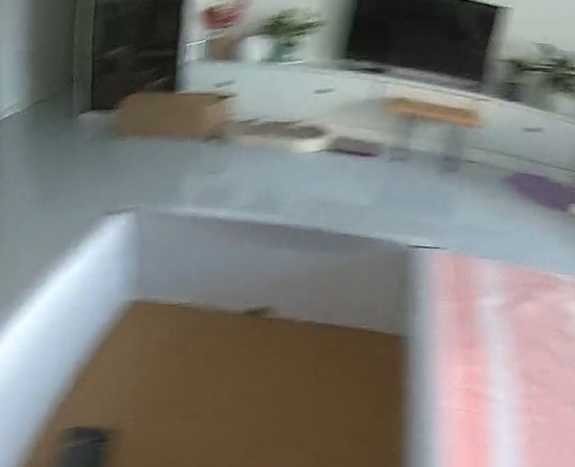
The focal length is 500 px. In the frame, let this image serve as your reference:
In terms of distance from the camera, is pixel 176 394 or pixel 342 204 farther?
pixel 342 204

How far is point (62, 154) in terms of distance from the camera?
2.977 meters

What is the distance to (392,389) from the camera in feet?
1.392

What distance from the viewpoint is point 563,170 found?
9.057 ft

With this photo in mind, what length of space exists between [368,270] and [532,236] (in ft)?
6.130

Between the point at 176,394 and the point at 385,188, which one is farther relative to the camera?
the point at 385,188

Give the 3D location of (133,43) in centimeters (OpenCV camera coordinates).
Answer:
(-114.1, -136.8, 328.2)

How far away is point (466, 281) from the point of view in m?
0.604

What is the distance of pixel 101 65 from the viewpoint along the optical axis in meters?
3.385

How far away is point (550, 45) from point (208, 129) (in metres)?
2.088

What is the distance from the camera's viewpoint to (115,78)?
11.131 ft

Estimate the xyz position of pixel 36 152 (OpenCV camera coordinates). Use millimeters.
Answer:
(-1689, -627, 3049)

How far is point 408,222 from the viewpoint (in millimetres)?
2089

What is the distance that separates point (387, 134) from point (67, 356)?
9.076ft

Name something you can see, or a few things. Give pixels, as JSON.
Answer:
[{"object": "box", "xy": [410, 378]}]

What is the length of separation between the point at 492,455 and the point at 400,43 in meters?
2.953

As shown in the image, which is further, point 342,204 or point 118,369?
point 342,204

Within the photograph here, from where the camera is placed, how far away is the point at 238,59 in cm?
317.3
